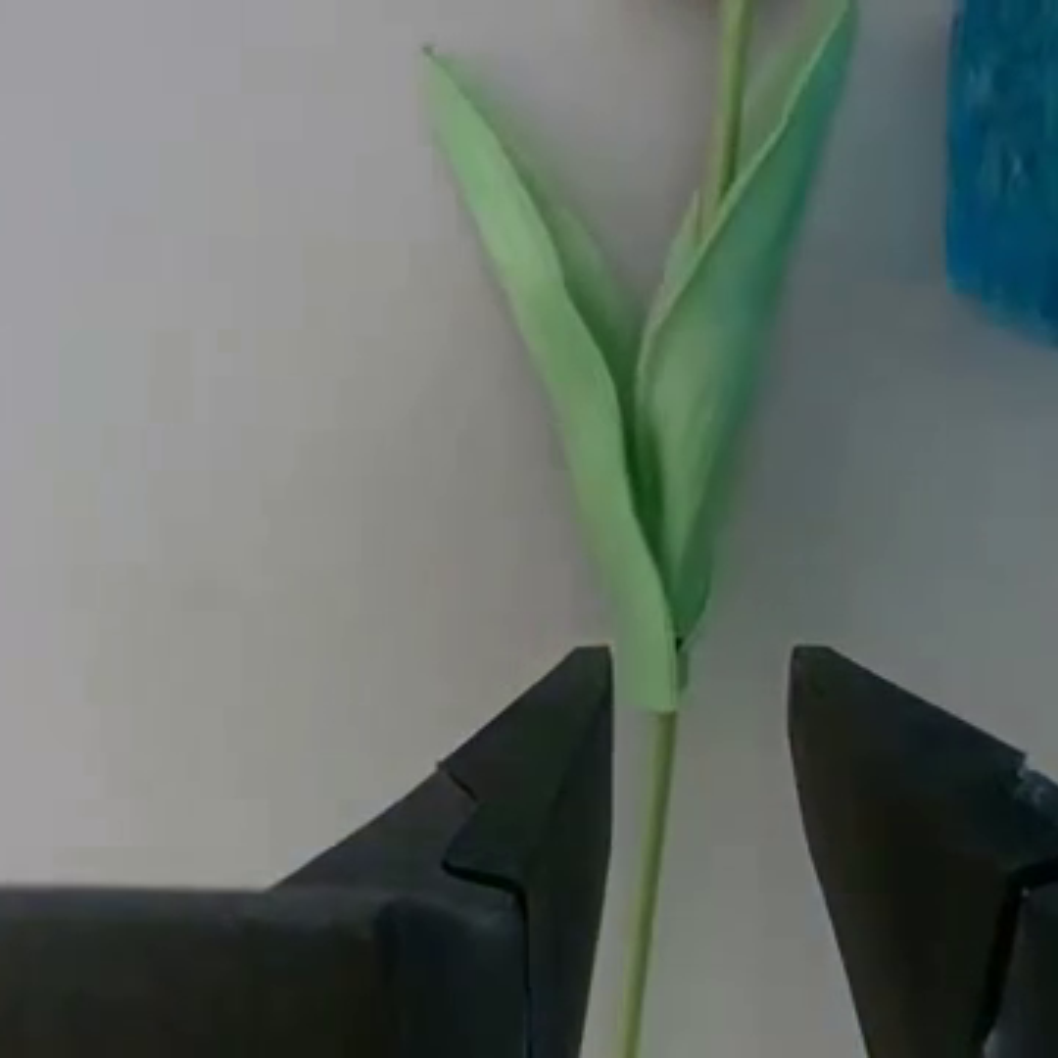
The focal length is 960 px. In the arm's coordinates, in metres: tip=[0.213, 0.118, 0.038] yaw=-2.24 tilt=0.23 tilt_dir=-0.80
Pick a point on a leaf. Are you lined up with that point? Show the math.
Leaf: pixel (509, 218)
Where the gripper would land: (692, 651)
Error right in the picture ≈ -0.025 m
Error up in the picture ≈ 0.061 m
Picture right, in the arm's axes = (cos(yaw), sin(yaw)) = (cos(-2.24), sin(-2.24)) = (-0.620, -0.784)
Picture up, in the arm's axes = (-sin(yaw), cos(yaw)) = (0.784, -0.620)
Move = error right · picture right + error up · picture up = -0.025 · (-0.620, -0.784) + 0.061 · (0.784, -0.620) = (0.063, -0.018) m
Target = tip + move = (0.213, 0.118) + (0.063, -0.018) = (0.276, 0.100) m
Distance to move = √(0.063² + (-0.018)²) = 0.066 m
Lined up (within 0.02 m)? 0.066 ≥ 0.02, so no
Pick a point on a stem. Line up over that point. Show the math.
Stem: pixel (659, 718)
Where the gripper would land: (692, 651)
Error right in the picture ≈ -0.003 m
Error up in the picture ≈ -0.014 m
Picture right, in the arm's axes = (cos(yaw), sin(yaw)) = (cos(-2.24), sin(-2.24)) = (-0.620, -0.784)
Picture up, in the arm's axes = (-sin(yaw), cos(yaw)) = (0.784, -0.620)
Move = error right · picture right + error up · picture up = -0.003 · (-0.620, -0.784) + (-0.014) · (0.784, -0.620) = (-0.009, 0.011) m
Target = tip + move = (0.213, 0.118) + (-0.009, 0.011) = (0.204, 0.129) m
Distance to move = √((-0.009)² + 0.011²) = 0.014 m
Already lined up (within 0.02 m)? 0.014 < 0.02, so yes
